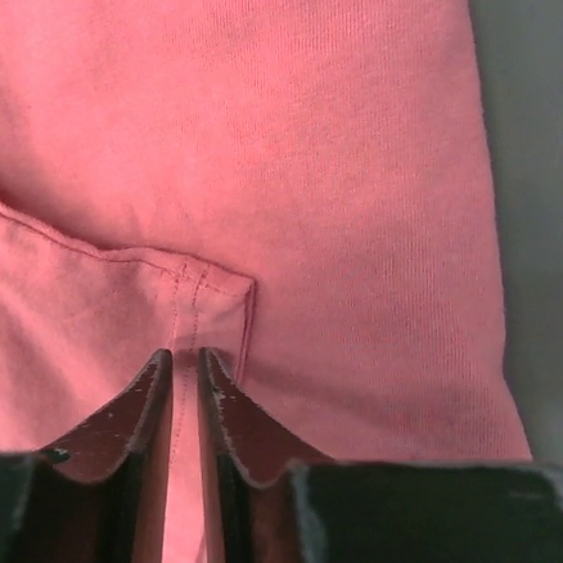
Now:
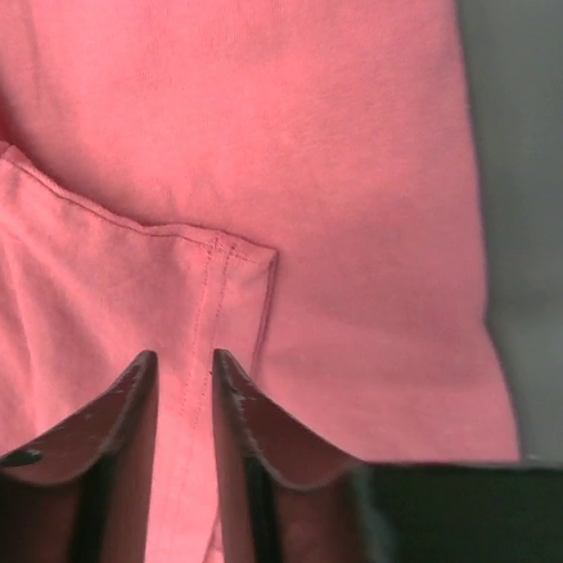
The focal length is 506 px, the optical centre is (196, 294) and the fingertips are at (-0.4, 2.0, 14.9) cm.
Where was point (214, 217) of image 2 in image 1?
[182, 240]
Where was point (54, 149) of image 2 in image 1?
[5, 160]
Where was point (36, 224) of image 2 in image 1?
out of view
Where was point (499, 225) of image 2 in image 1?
[520, 255]
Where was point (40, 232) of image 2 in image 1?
out of view
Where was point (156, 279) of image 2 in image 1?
[117, 309]
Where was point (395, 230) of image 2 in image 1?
[391, 260]
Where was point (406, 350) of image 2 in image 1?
[407, 401]
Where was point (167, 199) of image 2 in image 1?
[129, 219]
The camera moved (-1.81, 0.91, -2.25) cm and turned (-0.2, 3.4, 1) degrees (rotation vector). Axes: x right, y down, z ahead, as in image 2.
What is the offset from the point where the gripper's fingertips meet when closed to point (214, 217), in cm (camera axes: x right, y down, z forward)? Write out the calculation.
Same point in image 1: (182, 240)
Lens distortion: small
Corrected for the turn = (182, 240) rotated by (0.2, -3.4, -1) degrees = (151, 239)
Disparity in x = 151 − 214 = -63 px
Pixels from centre = 151 − 196 = -45 px
Depth = (focal length × move right − pixels from centre × move ahead) ÷ disparity = (506 × (-1.81) − (-45) × (-2.25)) ÷ (-63) = (-915.86 − 101.25) ÷ (-63) = -1017.11 ÷ (-63) = 16.1 cm
Right of the camera = (x − centre x) × depth ÷ focal length = (214 − 196) × 16.1 ÷ 506 = 0.6 cm
Down from the camera = (y − centre y) × depth ÷ focal length = (217 − 294) × 16.1 ÷ 506 = -2.5 cm
Offset = (right, down, depth) − fingertips = (0.6, -2.5, 16.1) − (-0.4, 2.0, 14.9) = (1.0, -4.5, 1.2) cm
Between the fingers? no
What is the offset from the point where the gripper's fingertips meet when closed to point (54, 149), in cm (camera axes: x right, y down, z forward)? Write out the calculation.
Same point in image 1: (5, 160)
Lens distortion: small
Corrected for the turn = (5, 160) rotated by (0.2, -3.4, -1) degrees = (-33, 158)
Disparity in x = -33 − 54 = -87 px
Pixels from centre = -33 − 196 = -229 px
Depth = (focal length × move right − pixels from centre × move ahead) ÷ disparity = (506 × (-1.81) − (-229) × (-2.25)) ÷ (-87) = (-915.86 − 515.25) ÷ (-87) = -1431.11 ÷ (-87) = 16.4 cm
Right of the camera = (x − centre x) × depth ÷ focal length = (54 − 196) × 16.4 ÷ 506 = -4.6 cm
Down from the camera = (y − centre y) × depth ÷ focal length = (149 − 294) × 16.4 ÷ 506 = -4.7 cm
Offset = (right, down, depth) − fingertips = (-4.6, -4.7, 16.4) − (-0.4, 2.0, 14.9) = (-4.2, -6.7, 1.5) cm
Between the fingers? no
